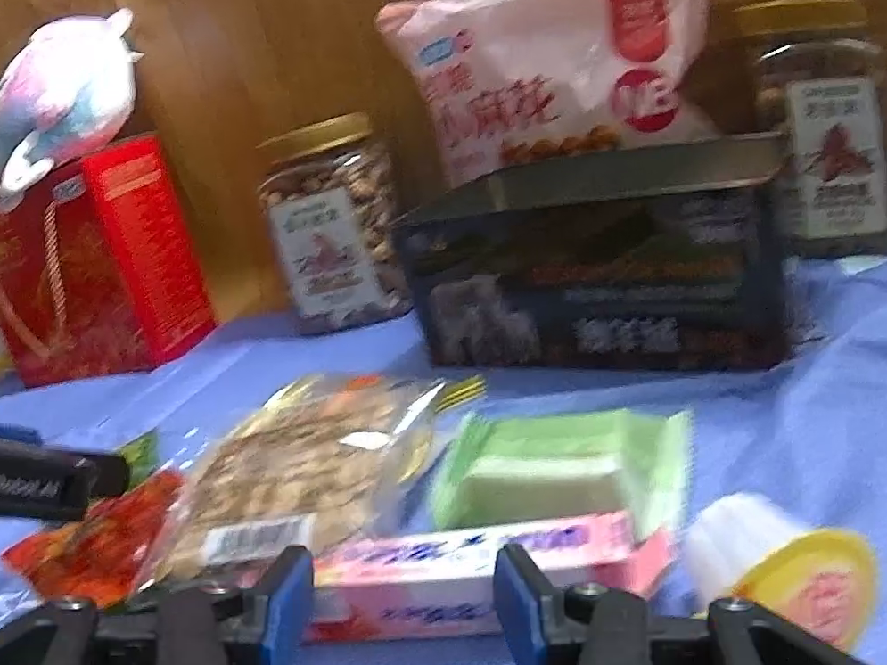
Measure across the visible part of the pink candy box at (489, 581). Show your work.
Actual span ≈ 3.1 cm
Endpoints: (483, 528), (495, 633)
Span in the image = √((495 - 483)² + (633 - 528)²) = 106 px
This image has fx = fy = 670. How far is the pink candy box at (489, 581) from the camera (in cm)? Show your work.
Depth = focal length · actual span / span in the image = 670 · 3.1 / 106 = 19.6 cm
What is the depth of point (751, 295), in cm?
24.7
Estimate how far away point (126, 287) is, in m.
0.516
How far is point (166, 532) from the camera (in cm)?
21.5
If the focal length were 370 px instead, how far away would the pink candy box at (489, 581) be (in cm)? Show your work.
Depth = focal length · actual span / span in the image = 370 · 3.1 / 106 = 10.8 cm
